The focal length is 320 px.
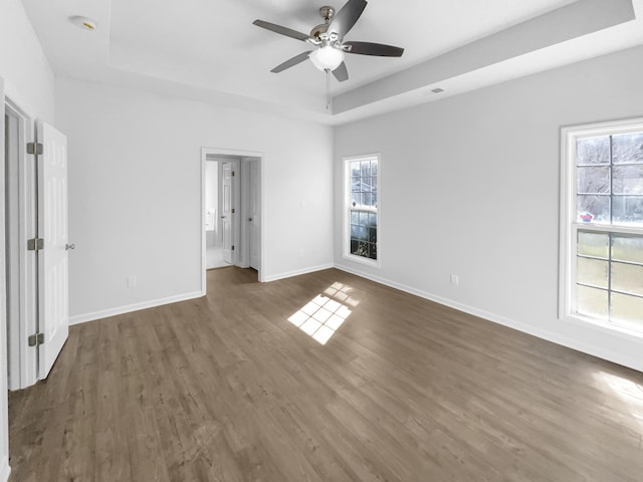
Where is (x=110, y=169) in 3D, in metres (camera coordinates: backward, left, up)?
(-3.68, 2.44, 0.83)

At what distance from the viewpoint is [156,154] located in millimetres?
3969

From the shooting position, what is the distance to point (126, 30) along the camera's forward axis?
2939 millimetres

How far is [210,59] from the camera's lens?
357 centimetres

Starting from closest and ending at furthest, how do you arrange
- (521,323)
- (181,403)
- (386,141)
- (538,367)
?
(181,403)
(538,367)
(521,323)
(386,141)

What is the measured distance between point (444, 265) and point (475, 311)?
26.8 inches

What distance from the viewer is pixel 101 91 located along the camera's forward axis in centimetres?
358

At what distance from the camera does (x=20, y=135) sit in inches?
88.4

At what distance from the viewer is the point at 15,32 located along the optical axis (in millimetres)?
2010

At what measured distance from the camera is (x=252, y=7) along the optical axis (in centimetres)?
260

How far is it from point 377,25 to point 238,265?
475 centimetres

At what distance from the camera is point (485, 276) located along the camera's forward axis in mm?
3732

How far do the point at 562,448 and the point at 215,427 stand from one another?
6.72ft

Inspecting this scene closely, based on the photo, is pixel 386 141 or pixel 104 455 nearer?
pixel 104 455

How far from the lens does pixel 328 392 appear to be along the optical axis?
235 cm

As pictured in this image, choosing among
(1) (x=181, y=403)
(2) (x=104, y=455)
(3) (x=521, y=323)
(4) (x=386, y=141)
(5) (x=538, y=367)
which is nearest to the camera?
(2) (x=104, y=455)

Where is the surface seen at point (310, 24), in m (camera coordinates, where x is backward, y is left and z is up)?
(-2.87, 0.09, 1.95)

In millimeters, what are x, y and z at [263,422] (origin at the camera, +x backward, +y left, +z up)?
(-2033, 368, -1155)

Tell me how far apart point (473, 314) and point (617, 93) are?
8.25 ft

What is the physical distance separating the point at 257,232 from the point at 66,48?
3510 mm

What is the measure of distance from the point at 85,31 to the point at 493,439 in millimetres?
4044

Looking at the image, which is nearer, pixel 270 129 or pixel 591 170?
pixel 591 170

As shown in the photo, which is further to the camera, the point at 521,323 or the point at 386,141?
the point at 386,141
